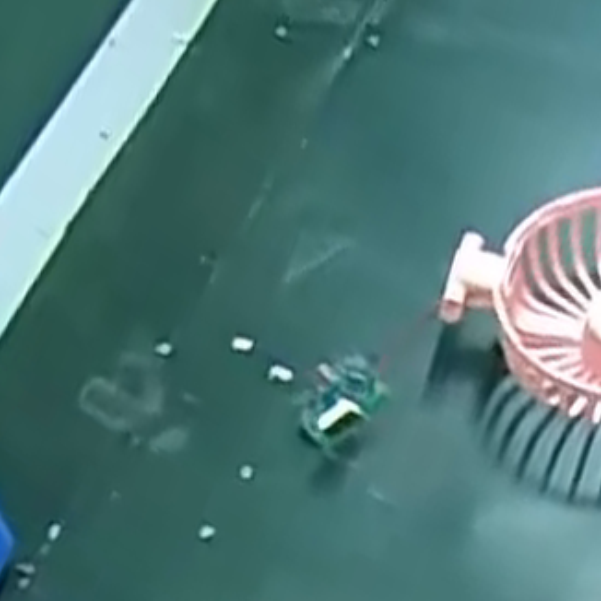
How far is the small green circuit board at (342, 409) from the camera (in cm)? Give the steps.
Endpoints: (366, 356), (310, 442)
Actual size ≈ 3.4 cm
Size in the image = √((366 − 310)² + (442 − 356)²) = 103 px
Focal length ≈ 1460 px
Depth = focal length × actual size ÷ size in the image = 1460 × 3.4 ÷ 103 = 48.2 cm
